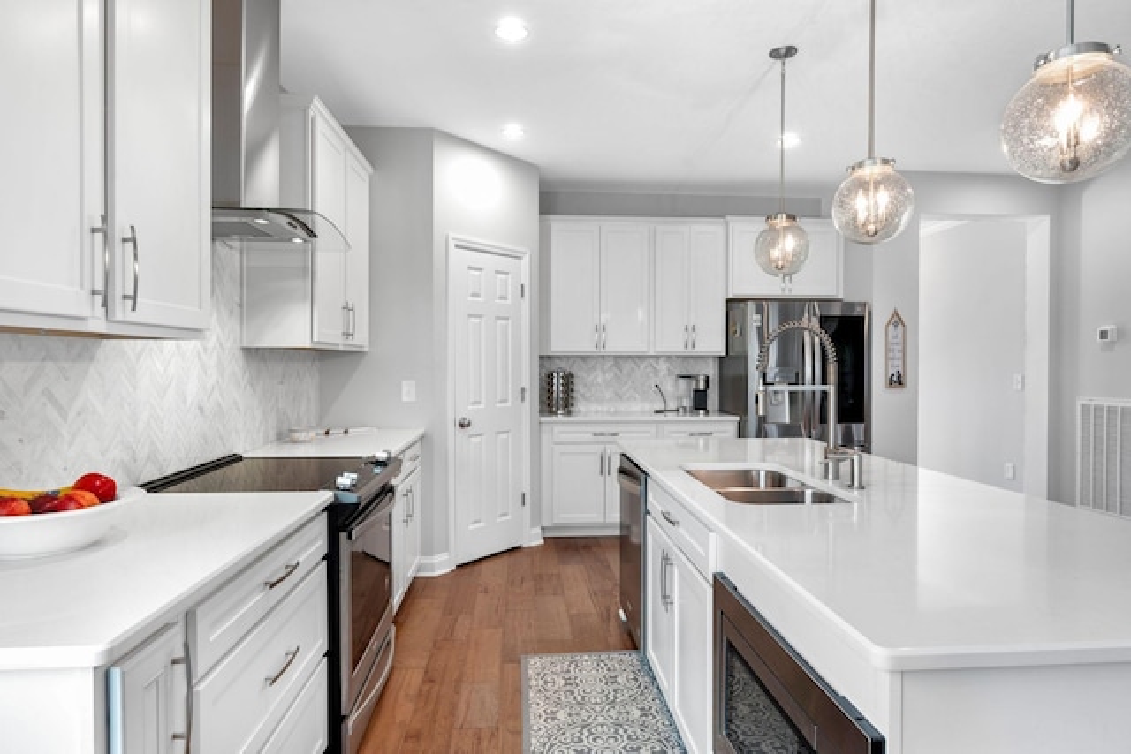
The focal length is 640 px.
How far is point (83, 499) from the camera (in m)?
1.294
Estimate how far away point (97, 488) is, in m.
1.390
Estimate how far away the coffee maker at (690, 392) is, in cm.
519.9
